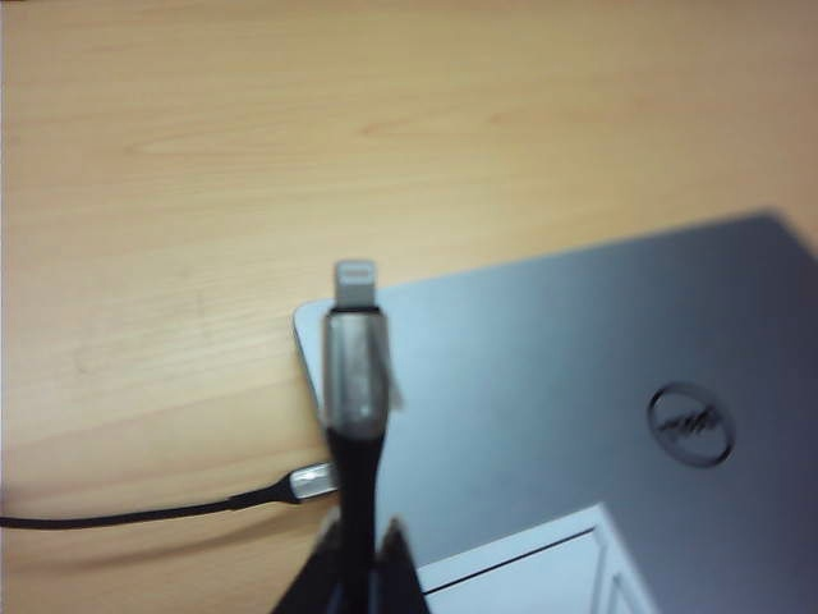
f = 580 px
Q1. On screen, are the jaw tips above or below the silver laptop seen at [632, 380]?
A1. Below.

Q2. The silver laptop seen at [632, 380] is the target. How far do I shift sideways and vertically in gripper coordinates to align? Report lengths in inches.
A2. Right: 4.4 in / down: 3.5 in.

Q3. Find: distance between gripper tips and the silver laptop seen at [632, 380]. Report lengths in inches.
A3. 8.6 in.

